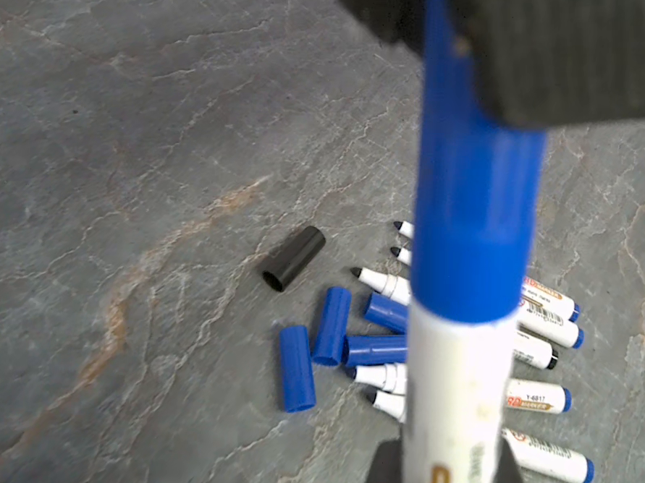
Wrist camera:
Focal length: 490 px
Straight-line distance, the surface at (625, 446) to the surface at (181, 153): 29.1 centimetres.
The distance from the camera to the surface at (181, 153) comes out to 28.0 centimetres.
Taking depth into account, the surface at (55, 173) and the surface at (234, 257) are 8.9 centimetres apart.
The vector from the surface at (590, 480) to the surface at (162, 77) has a length of 30.7 centimetres.
The distance from the camera to the surface at (590, 480) comes out to 23.8 centimetres.
